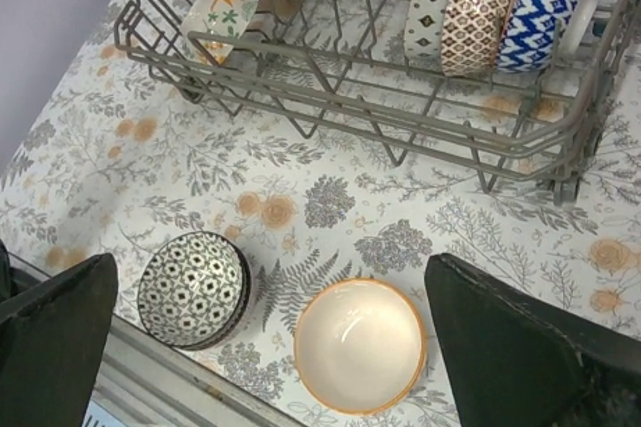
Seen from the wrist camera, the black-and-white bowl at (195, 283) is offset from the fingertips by 7.6cm left.
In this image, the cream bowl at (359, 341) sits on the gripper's right.
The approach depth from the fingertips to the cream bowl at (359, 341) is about 12.6cm.
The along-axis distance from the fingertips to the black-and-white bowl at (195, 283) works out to 19.1cm.
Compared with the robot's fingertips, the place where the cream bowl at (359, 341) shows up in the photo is lower.
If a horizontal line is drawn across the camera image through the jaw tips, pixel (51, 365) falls below it.
